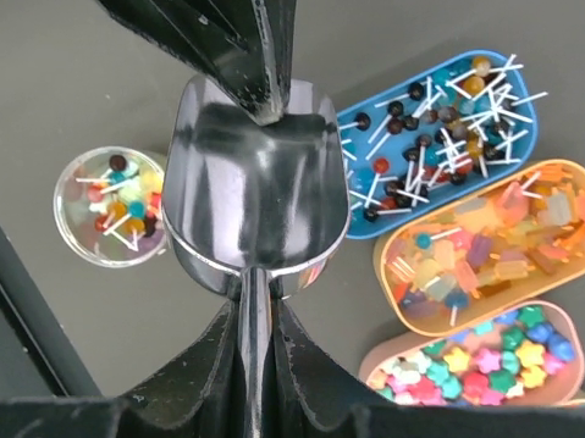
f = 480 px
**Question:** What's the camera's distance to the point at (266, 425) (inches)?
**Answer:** ~3.4 in

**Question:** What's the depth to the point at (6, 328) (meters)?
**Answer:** ~0.420 m

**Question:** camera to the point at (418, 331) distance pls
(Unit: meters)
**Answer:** ~0.402 m

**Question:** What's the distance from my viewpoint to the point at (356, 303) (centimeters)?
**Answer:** ~44.2 cm

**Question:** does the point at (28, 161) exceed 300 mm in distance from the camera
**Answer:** Yes

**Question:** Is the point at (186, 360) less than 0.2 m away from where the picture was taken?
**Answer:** Yes

